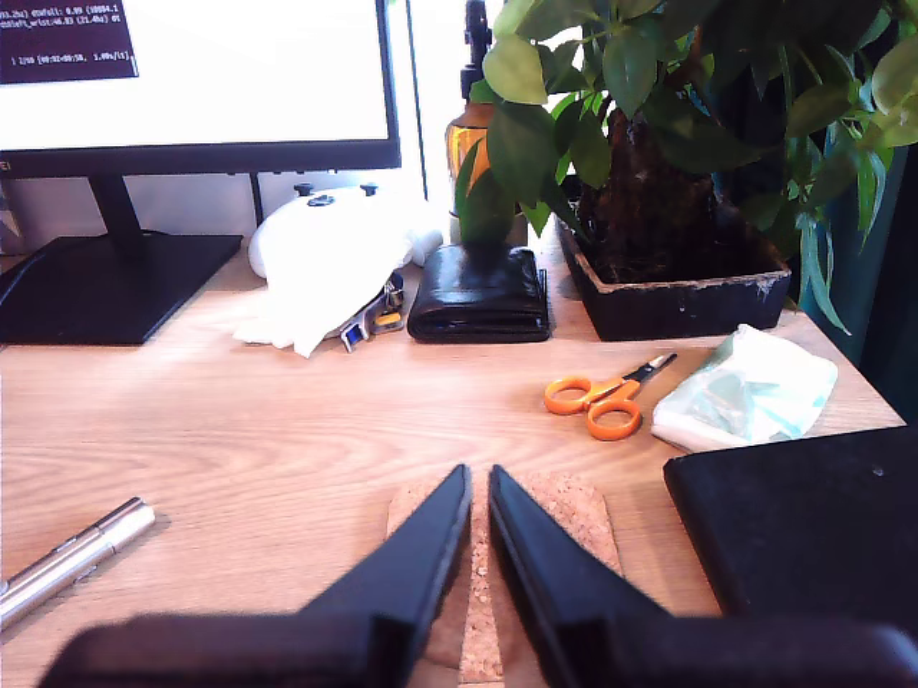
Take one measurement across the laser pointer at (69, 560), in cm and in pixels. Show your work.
True size ≈ 1.6 cm
Opposite edges: (60, 547), (81, 577)
Size in pixels = √((81 - 60)² + (577 - 547)²) = 37 px
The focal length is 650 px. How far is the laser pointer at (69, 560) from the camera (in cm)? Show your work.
Depth = focal length × true size / size in pixels = 650 × 1.6 / 37 = 28.1 cm
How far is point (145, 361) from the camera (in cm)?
43.3
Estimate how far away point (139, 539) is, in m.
0.300
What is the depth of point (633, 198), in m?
0.446
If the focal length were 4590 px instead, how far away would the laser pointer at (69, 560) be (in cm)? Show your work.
Depth = focal length × true size / size in pixels = 4590 × 1.6 / 37 = 198.5 cm
